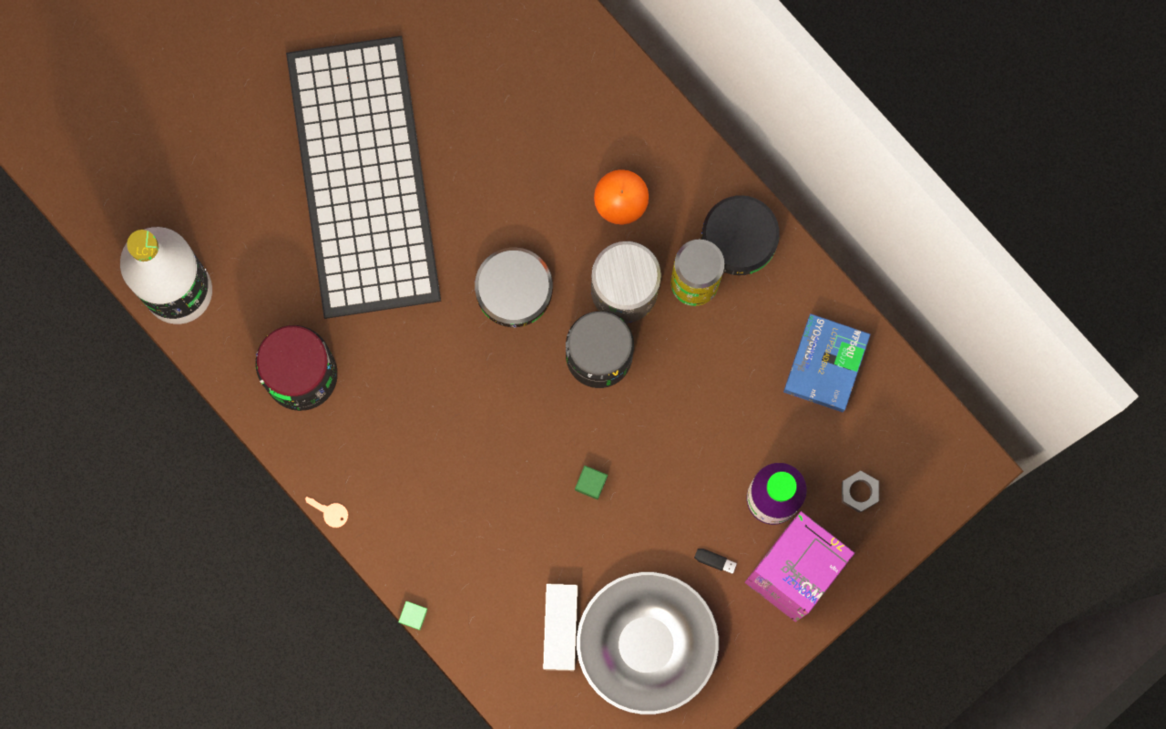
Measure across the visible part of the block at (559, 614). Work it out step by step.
Real span: about 9.1 cm
Edges: (558, 670), (561, 585)
Apparent span = sqrt((561 - 558)^2 + (670 - 585)^2) = 85 px
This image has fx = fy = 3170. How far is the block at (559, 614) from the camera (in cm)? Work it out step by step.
Depth = focal length * real span / apparent span = 3170 * 9.1 / 85 = 339.4 cm
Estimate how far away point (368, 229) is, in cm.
349.8
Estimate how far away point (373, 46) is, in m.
3.528
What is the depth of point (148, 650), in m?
4.094
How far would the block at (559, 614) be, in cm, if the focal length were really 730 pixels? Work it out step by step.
Depth = focal length * real span / apparent span = 730 * 9.1 / 85 = 78.2 cm
